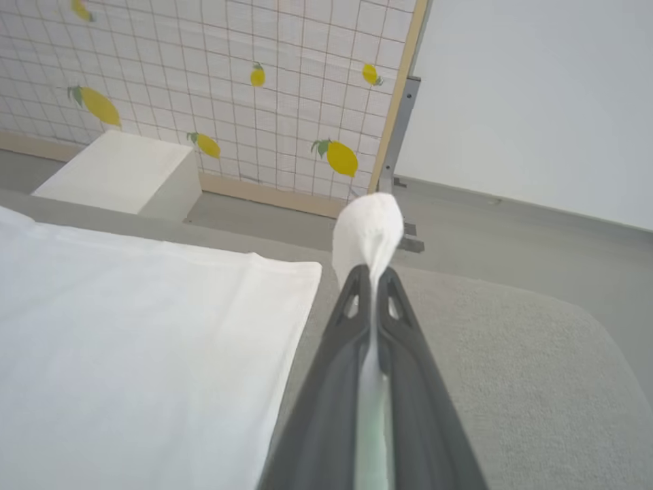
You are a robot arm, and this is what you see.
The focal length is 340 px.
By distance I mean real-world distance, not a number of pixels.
1. Q: distance between the spot at pixel (589, 217) and the spot at pixel (553, 115)?
41.7 centimeters
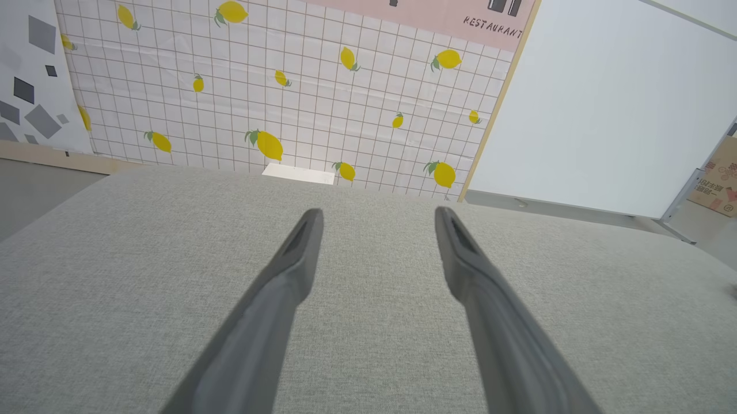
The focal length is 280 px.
2. Q: distance between the spot at pixel (494, 275) and the spot at pixel (615, 138)?
144.5 centimeters
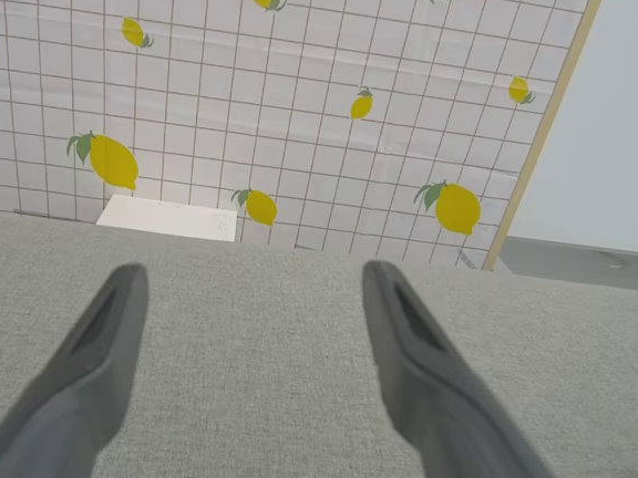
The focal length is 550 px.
3. Q: distance between the spot at pixel (475, 32) and the spot at pixel (404, 146)?
19.5 centimeters
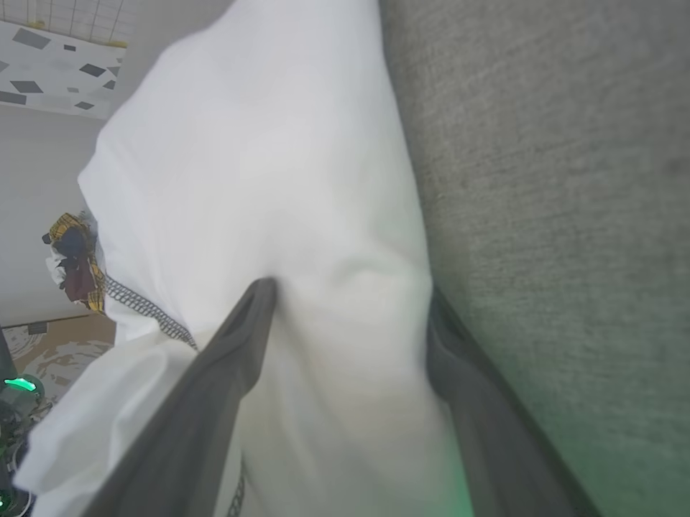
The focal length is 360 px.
4. Q: distance between the spot at pixel (483, 103) and the spot at pixel (474, 39)?
1.6 centimeters
